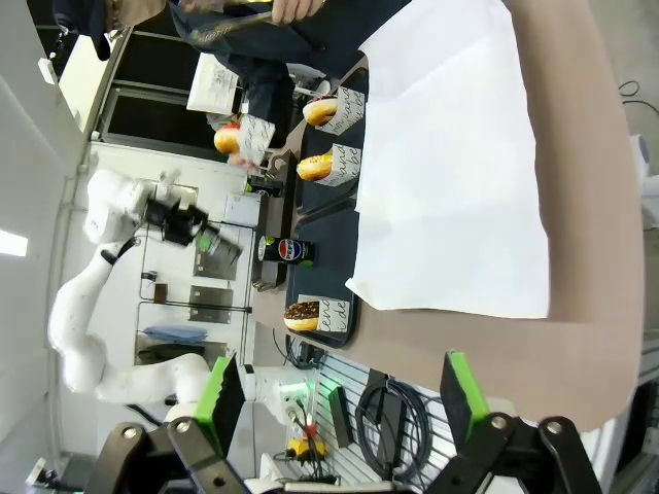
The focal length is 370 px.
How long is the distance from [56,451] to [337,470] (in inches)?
142.75

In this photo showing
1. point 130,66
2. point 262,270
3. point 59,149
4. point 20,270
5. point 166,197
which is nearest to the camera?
point 166,197

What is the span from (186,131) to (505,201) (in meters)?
3.817

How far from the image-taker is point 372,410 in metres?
0.744

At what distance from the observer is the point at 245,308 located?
3.634 m

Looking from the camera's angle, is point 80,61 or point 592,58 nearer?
point 592,58

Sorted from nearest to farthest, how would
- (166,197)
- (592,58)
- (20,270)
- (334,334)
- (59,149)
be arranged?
(592,58) → (334,334) → (166,197) → (20,270) → (59,149)

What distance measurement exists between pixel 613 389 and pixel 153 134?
13.198 feet

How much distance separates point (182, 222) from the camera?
0.790m

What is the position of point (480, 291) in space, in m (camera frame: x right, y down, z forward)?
(0.145, 0.036, 0.339)

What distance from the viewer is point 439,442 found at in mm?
575

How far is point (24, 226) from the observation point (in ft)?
7.426

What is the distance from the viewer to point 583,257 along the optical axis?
0.262 m

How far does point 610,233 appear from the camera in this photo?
9.43 inches

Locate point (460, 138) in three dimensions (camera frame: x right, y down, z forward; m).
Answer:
(0.145, -0.129, 0.384)

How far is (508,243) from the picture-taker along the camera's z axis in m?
0.314

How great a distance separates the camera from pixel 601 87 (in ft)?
0.800

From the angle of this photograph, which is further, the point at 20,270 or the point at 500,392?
the point at 20,270

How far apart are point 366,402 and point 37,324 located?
3266 millimetres

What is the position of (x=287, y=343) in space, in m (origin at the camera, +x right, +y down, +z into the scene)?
(-0.132, 0.277, 1.135)

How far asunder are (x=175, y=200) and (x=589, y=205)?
783 mm

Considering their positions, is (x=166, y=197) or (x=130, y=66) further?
(x=130, y=66)

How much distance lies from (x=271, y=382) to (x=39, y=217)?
110.80 inches
